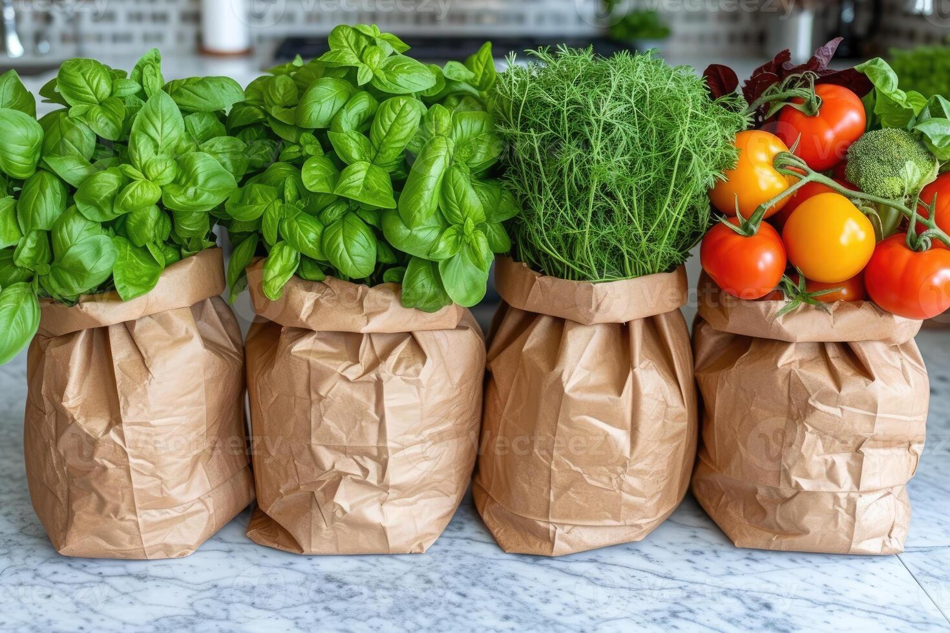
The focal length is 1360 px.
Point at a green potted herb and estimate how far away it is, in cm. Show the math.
Pixel: (366, 283)
Opposite edges: (355, 552), (377, 28)
Apparent span = √((377 - 355)² + (552 - 28)²) = 524 px
Actual span ≈ 38.7 cm
Depth = focal length · actual span / apparent span = 1360 · 38.7 / 524 = 100.4 cm
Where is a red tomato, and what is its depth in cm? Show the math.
Pixel: (824, 127)
Opposite edges: (788, 146), (861, 101)
Apparent span = √((861 - 788)² + (146 - 101)²) = 86 px
Actual span ≈ 6.4 cm
Depth = focal length · actual span / apparent span = 1360 · 6.4 / 86 = 101.2 cm
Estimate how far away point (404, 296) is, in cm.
98.6
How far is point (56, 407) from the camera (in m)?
1.010
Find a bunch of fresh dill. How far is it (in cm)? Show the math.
Pixel: (611, 161)
Opposite edges: (497, 83), (707, 227)
Apparent span = √((707 - 497)² + (227 - 83)²) = 255 px
Actual span ≈ 18.3 cm
Depth = focal length · actual span / apparent span = 1360 · 18.3 / 255 = 97.6 cm
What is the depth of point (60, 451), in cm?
102.1
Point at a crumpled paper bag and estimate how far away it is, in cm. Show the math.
Pixel: (137, 416)
Opposite edges: (112, 556), (172, 266)
Apparent span = √((172 - 112)² + (556 - 266)²) = 296 px
Actual span ≈ 22.2 cm
Depth = focal length · actual span / apparent span = 1360 · 22.2 / 296 = 102.0 cm
